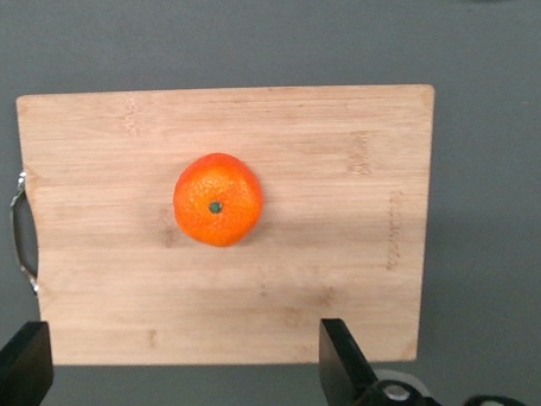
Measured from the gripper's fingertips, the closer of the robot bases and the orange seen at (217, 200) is the robot bases.
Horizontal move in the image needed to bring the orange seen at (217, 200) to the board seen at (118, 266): left.
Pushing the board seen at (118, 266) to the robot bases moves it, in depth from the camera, closer
